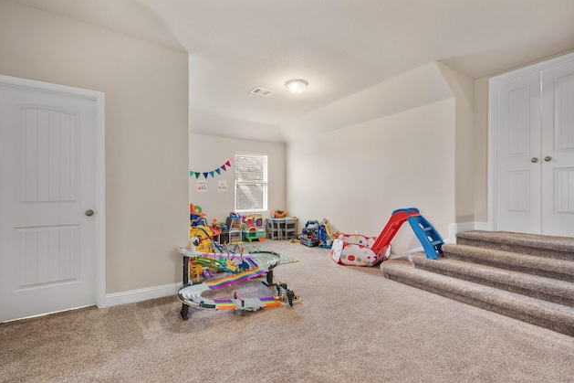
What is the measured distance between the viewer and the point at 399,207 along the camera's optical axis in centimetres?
434

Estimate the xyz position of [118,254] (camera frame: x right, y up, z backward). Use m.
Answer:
(-1.68, -0.63, -2.68)

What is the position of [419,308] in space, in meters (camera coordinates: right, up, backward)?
(1.28, -1.13, -2.59)

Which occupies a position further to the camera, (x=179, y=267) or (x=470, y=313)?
(x=179, y=267)

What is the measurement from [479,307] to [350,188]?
2.93 m

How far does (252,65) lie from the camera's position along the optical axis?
3.41 metres

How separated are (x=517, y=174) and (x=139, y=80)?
4.73 metres

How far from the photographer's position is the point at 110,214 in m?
2.66

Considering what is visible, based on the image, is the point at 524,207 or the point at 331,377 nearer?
the point at 331,377

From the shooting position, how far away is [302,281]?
11.1 ft

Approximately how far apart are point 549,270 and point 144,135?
4275mm

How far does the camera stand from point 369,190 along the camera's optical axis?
4835 millimetres

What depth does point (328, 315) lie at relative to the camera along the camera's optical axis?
245 cm

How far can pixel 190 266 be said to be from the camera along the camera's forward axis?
129 inches

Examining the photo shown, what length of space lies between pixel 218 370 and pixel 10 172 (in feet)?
7.98

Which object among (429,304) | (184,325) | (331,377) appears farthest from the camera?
(429,304)

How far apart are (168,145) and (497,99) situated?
4.35m

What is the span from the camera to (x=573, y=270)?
96.5 inches

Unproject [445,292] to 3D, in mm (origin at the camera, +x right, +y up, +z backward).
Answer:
(1707, -1078, -2869)

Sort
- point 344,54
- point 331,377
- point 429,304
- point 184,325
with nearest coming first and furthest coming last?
point 331,377, point 184,325, point 429,304, point 344,54

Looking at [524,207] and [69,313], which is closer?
[69,313]

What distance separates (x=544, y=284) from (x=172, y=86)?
164 inches

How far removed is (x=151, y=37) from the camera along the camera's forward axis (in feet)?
9.18
